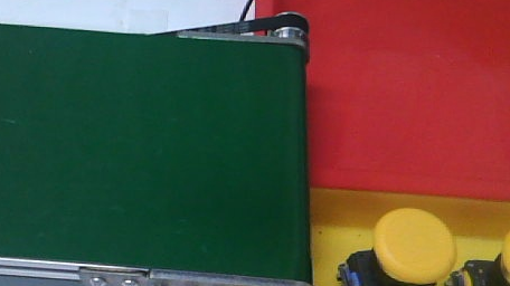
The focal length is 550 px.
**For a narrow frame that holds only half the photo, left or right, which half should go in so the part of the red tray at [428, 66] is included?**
right

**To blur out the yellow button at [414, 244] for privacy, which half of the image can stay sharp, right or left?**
left

